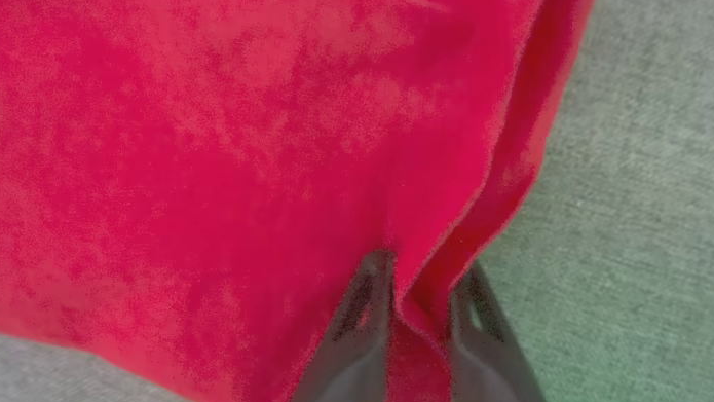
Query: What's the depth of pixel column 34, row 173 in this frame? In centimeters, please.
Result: That's 10.3 centimeters.
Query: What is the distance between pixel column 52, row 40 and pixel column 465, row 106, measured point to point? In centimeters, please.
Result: About 7.7 centimeters apart.
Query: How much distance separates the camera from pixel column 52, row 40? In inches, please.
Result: Close to 3.9 inches.
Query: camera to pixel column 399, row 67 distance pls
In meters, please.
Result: Maybe 0.089 meters.
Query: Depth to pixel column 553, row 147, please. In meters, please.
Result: 0.096 meters, roughly.
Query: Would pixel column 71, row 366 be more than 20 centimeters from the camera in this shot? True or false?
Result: False.
